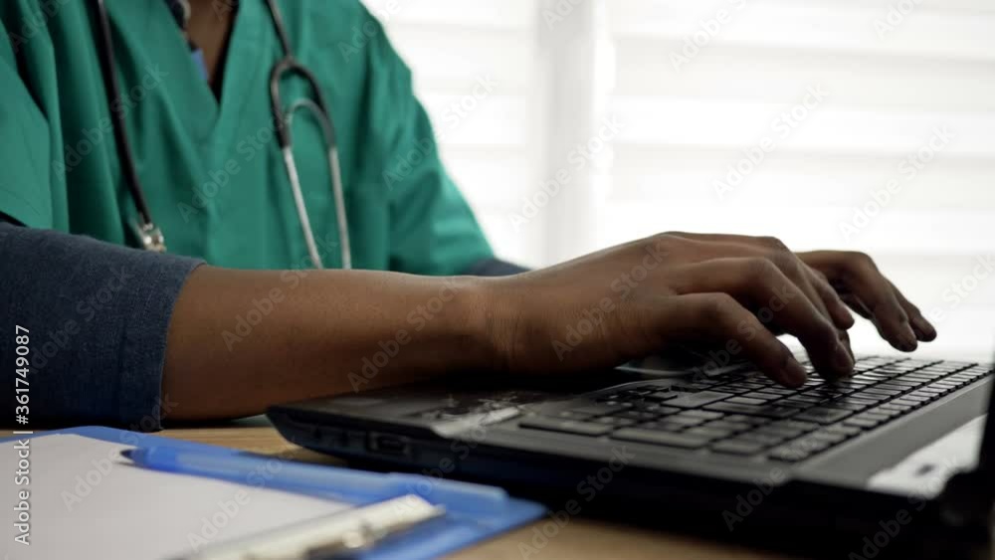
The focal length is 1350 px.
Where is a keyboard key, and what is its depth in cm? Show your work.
Location: (660, 438)
Opposite edges: (612, 434), (706, 443)
Size in pixels = √((706 − 612)² + (443 − 434)²) = 94 px
True size ≈ 3.2 cm
Depth = focal length × true size / size in pixels = 1350 × 3.2 / 94 = 46.0 cm
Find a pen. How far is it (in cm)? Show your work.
Location: (315, 478)
Opposite edges: (124, 455), (506, 499)
Size in pixels = √((506 − 124)² + (499 − 455)²) = 385 px
True size ≈ 13.1 cm
Depth = focal length × true size / size in pixels = 1350 × 13.1 / 385 = 45.9 cm
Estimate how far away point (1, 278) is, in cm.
59.4
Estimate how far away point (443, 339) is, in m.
0.60
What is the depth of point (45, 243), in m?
0.61
